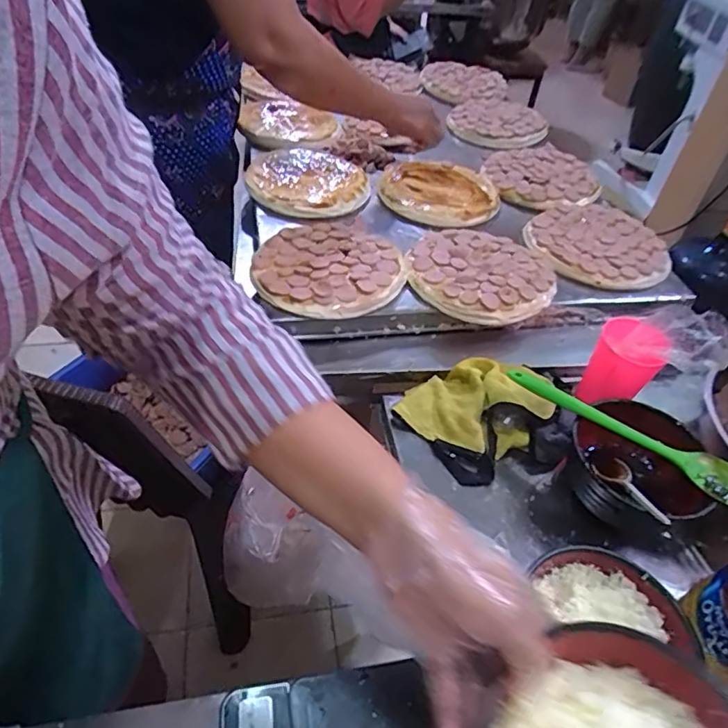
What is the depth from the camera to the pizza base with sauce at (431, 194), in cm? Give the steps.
Edge pixels: (377, 191), (500, 202)
True size across the view ≈ 20.1 cm
Size in the image = sqrt((500 - 377)^2 + (202 - 191)^2) = 123 px
Focal length ≈ 540 px
Depth = focal length * true size / size in the image = 540 * 20.1 / 123 = 88.2 cm
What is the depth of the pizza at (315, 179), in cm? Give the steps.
Edge pixels: (245, 184), (370, 184)
True size across the view ≈ 19.9 cm
Size in the image = 370 - 245 = 125 px
Depth = focal length * true size / size in the image = 540 * 19.9 / 125 = 86.0 cm
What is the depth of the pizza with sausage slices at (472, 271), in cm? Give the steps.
Edge pixels: (404, 256), (554, 296)
True size across the view ≈ 20.7 cm
Size in the image = sqrt((554 - 404)^2 + (296 - 256)^2) = 155 px
Depth = focal length * true size / size in the image = 540 * 20.7 / 155 = 72.1 cm
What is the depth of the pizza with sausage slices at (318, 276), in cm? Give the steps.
Edge pixels: (250, 270), (406, 270)
True size across the view ≈ 20.2 cm
Size in the image = 406 - 250 = 156 px
Depth = focal length * true size / size in the image = 540 * 20.2 / 156 = 69.9 cm
